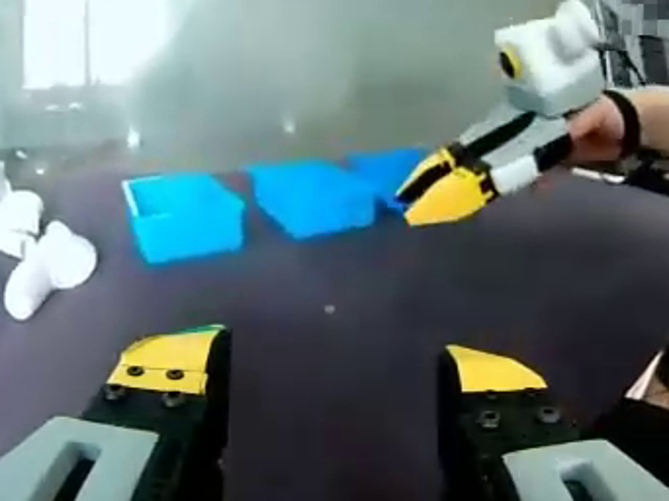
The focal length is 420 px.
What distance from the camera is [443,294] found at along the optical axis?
1.166 feet

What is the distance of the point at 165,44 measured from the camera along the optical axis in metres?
0.621

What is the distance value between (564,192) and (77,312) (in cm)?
69.6

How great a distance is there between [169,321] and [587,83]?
361mm

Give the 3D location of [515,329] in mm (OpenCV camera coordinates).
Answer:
(138, 67, 299)

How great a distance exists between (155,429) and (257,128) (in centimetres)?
75.3

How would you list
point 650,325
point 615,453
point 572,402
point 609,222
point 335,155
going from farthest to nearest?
point 335,155
point 609,222
point 650,325
point 572,402
point 615,453

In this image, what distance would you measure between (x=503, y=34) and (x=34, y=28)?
0.721 metres

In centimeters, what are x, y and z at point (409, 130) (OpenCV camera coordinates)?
(17.7, -27.8, 92.9)

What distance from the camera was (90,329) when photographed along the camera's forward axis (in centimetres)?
28.4

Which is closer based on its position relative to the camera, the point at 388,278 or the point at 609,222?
the point at 388,278

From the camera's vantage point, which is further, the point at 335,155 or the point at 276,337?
the point at 335,155

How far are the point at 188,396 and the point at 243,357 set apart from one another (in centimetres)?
20.3

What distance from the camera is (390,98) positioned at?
872 millimetres

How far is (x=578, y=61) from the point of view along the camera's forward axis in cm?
23.1

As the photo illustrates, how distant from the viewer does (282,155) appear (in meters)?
0.812

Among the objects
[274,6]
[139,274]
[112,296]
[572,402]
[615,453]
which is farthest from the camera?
[274,6]

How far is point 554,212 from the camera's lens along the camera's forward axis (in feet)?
1.758

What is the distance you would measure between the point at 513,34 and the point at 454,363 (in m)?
0.256

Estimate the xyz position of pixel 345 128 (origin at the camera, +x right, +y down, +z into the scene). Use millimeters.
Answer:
(23, -258, 850)

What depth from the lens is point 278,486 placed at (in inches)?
7.20

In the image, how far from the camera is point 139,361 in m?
0.090

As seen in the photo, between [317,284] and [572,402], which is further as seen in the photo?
[317,284]
